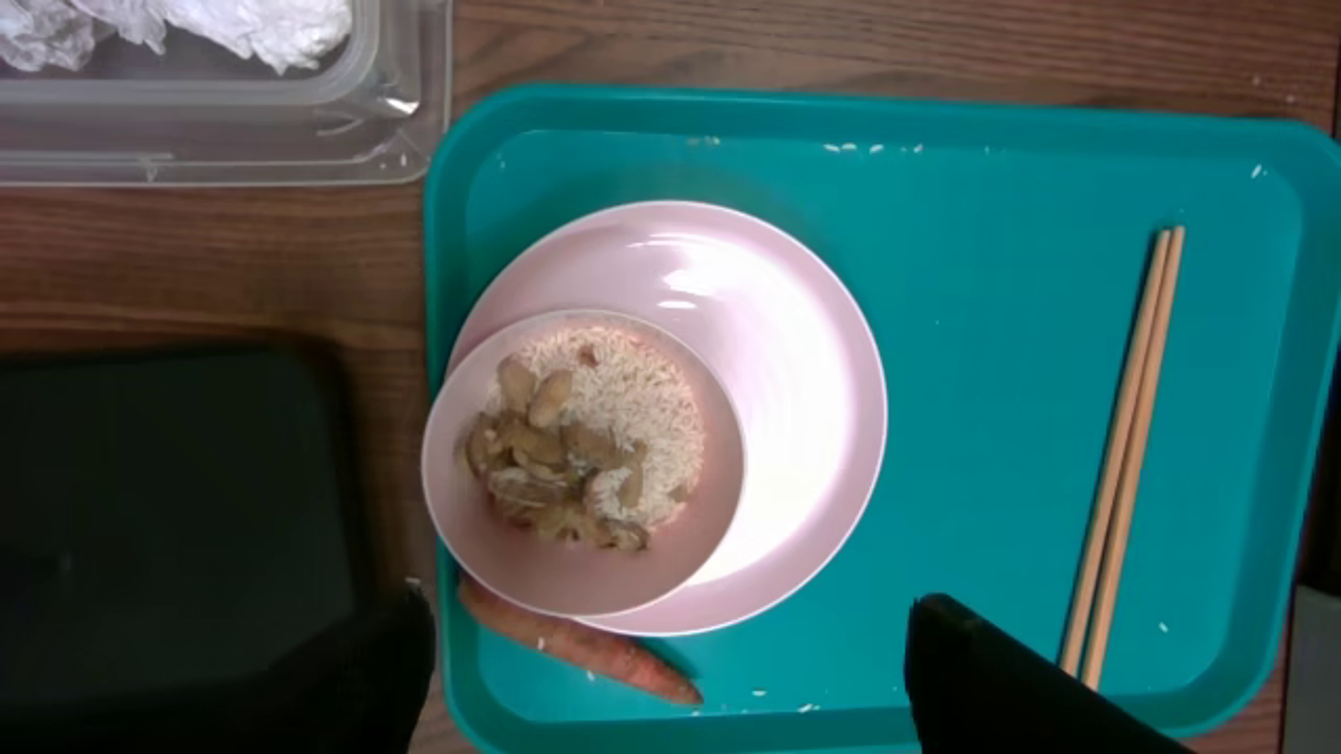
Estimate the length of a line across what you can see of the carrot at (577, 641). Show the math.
True size ≈ 11.6 cm
Edge pixels: (458, 596), (695, 687)
Size in the image = √((695 − 458)² + (687 − 596)²) = 254 px
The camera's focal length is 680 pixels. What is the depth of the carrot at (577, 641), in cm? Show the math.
Depth = focal length × true size / size in the image = 680 × 11.6 / 254 = 31.1 cm
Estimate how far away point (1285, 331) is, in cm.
32.6
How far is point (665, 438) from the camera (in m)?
0.282
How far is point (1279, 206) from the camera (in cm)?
31.5
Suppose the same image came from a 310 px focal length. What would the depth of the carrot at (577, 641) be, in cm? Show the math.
Depth = focal length × true size / size in the image = 310 × 11.6 / 254 = 14.2 cm
